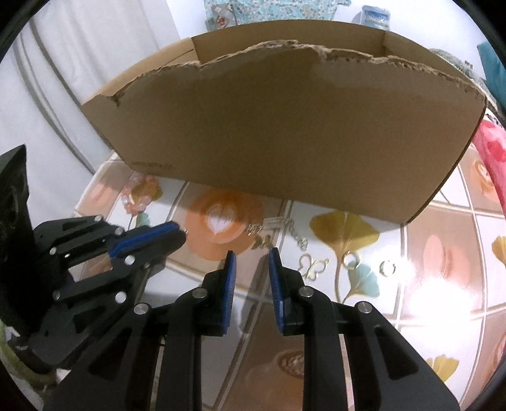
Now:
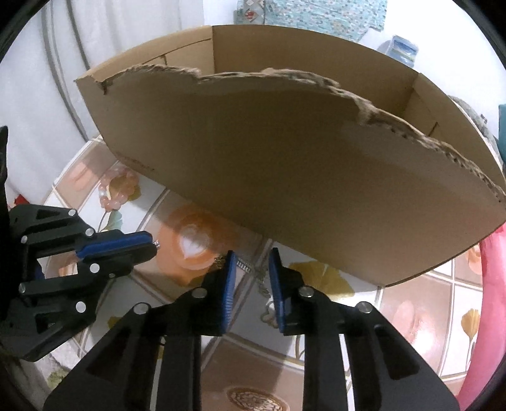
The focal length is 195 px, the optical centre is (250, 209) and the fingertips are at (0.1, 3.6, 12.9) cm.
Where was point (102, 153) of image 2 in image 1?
[118, 170]
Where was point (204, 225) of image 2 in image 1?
[227, 202]
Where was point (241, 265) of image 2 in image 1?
[268, 228]
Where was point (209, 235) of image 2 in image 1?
[233, 209]
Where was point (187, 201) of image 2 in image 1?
[207, 187]
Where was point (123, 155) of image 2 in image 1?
[139, 162]
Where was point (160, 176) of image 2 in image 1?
[178, 170]
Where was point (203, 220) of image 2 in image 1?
[225, 199]
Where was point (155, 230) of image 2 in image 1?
[182, 219]
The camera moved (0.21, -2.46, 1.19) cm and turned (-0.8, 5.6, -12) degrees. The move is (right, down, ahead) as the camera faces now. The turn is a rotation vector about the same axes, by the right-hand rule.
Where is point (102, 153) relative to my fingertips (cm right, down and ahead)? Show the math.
Same point in image 1: (118, 170)
Lens distortion: significant, but it mostly cancels in the depth
With the camera's turn undone = (118, 170) rotated by (0.8, -5.6, 12) degrees = (100, 133)
Parallax in y = 133 - 153 = -20 px
Pixels from centre = 133 - 209 = -76 px
Depth = (focal length * move down - pixels from centre * move ahead) / parallax = (195 * (-2.46) - (-76) * 1.19) / (-20) = (-479.7 - (-90.44)) / (-20) = -389.26 / (-20) = 19.5 cm
Right of the camera: about -19.6 cm
Down from the camera: about -7.3 cm
Offset = (right, down, depth) - fingertips = (-19.6, -7.3, 19.5) - (0.1, 3.6, 12.9) = (-19.7, -10.9, 6.6) cm
Would the fingertips close on that exact spot? no
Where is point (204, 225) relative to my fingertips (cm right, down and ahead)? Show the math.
Same point in image 1: (227, 202)
Lens distortion: small
With the camera's turn undone = (227, 202) rotated by (0.8, -5.6, 12) degrees = (210, 192)
Parallax in y = 192 - 225 = -33 px
Pixels from centre = 192 - 209 = -17 px
Depth = (focal length * move down - pixels from centre * move ahead) / parallax = (195 * (-2.46) - (-17) * 1.19) / (-33) = (-479.7 - (-20.23)) / (-33) = -459.47 / (-33) = 13.9 cm
Right of the camera = (x - centre x) * depth / focal length = (204 - 250) * 13.9 / 195 = -3.3 cm
Down from the camera = (y - centre y) * depth / focal length = (225 - 209) * 13.9 / 195 = 1.1 cm
Offset = (right, down, depth) - fingertips = (-3.3, 1.1, 13.9) - (0.1, 3.6, 12.9) = (-3.4, -2.5, 1.0) cm
Would the fingertips close on that exact spot? no
